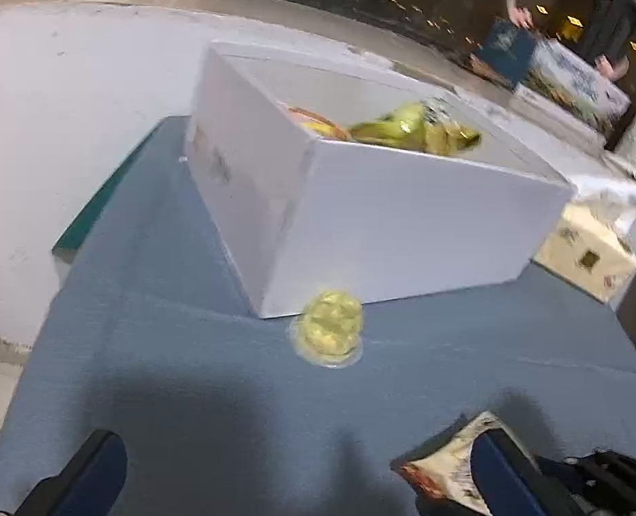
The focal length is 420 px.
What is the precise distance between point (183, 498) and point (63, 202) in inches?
19.91

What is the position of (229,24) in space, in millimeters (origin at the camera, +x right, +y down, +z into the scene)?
(-92, -258, 401)

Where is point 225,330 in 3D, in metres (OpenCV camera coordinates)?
(-0.053, 0.041, 0.234)

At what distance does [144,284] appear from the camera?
0.241m

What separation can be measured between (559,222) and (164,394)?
424 mm

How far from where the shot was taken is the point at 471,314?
327 millimetres

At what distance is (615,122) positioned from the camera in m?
0.779

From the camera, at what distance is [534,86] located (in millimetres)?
741

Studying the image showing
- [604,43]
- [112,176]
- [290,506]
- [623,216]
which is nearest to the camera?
[290,506]

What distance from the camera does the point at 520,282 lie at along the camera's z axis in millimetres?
399

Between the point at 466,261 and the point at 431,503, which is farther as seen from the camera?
the point at 466,261

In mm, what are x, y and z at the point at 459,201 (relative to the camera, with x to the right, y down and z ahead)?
(90, -38, 257)

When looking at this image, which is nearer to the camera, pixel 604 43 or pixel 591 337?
pixel 591 337

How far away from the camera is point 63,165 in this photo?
0.478m

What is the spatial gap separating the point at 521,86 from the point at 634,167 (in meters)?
0.300

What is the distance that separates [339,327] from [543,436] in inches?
6.64

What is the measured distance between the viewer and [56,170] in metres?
0.481

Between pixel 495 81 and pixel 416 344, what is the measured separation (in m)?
0.692

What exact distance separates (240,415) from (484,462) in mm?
132

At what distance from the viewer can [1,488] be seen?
0.123m

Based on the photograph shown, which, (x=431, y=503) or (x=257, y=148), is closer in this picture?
(x=431, y=503)

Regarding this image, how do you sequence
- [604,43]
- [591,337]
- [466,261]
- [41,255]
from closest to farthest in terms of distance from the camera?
1. [466,261]
2. [591,337]
3. [41,255]
4. [604,43]

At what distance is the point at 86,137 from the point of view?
1.511ft
